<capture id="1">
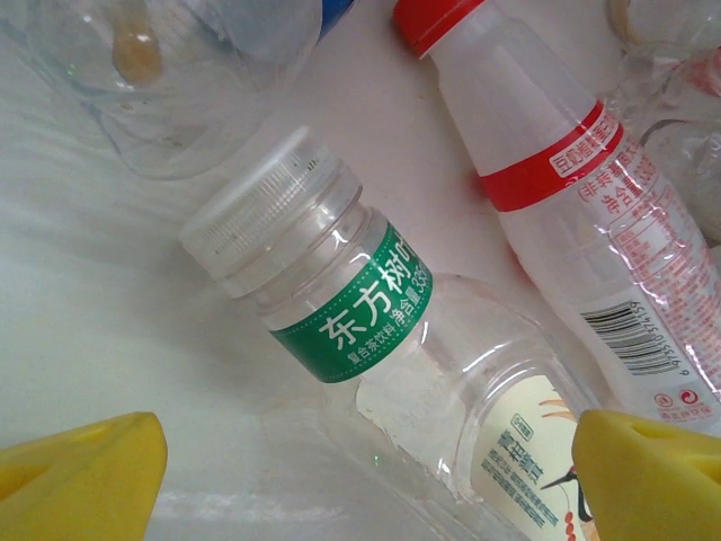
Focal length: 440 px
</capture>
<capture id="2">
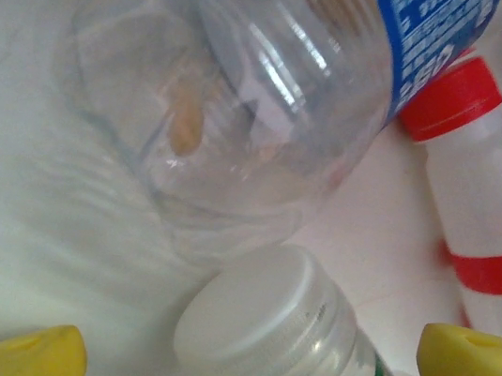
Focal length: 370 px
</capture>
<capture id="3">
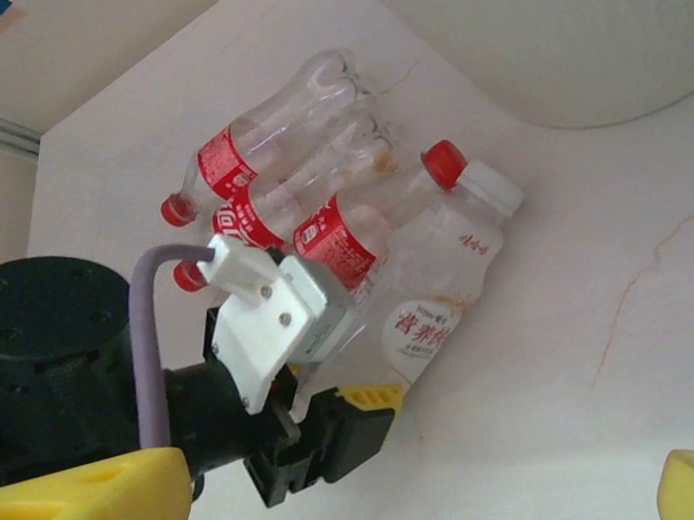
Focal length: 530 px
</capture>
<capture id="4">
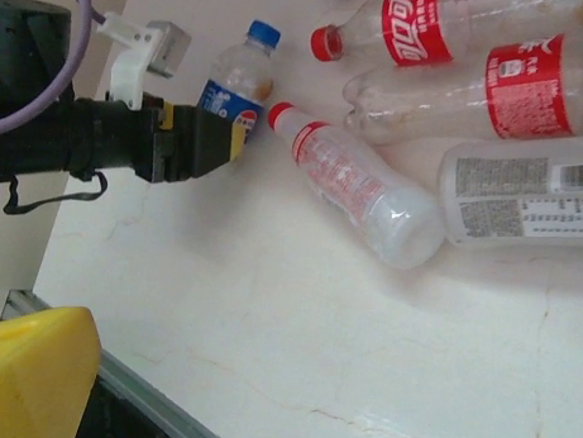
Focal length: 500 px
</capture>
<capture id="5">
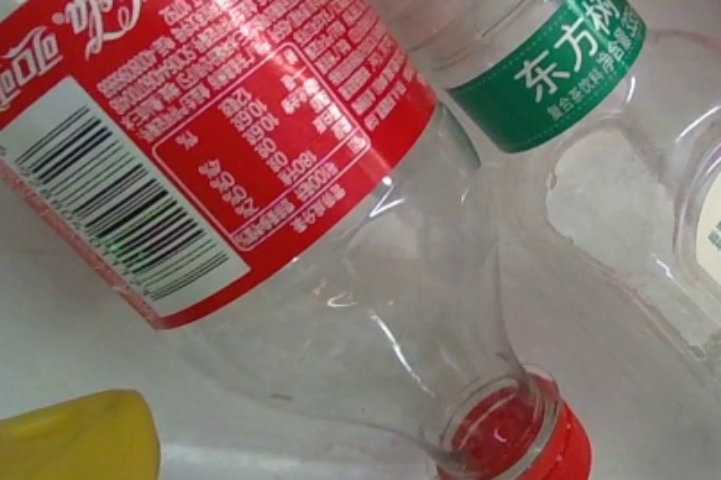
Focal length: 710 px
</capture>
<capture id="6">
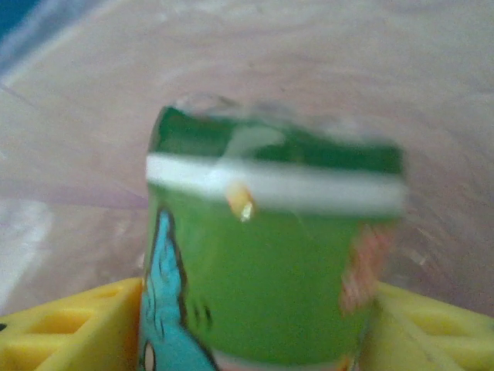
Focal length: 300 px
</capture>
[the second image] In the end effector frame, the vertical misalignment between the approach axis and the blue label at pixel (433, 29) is 2.8 inches up.
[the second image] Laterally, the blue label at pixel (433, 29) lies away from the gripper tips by 1.4 inches right.
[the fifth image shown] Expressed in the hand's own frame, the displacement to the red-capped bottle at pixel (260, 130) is 1.1 inches left, 1.4 inches up and 0.6 inches forward.
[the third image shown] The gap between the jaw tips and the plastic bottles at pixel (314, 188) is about 13.1 inches.
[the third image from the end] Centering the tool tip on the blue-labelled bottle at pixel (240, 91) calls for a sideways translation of 3.7 inches left.
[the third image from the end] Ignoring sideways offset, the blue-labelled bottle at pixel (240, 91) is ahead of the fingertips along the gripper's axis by 14.3 inches.
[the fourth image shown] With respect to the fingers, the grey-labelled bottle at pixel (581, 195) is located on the right.
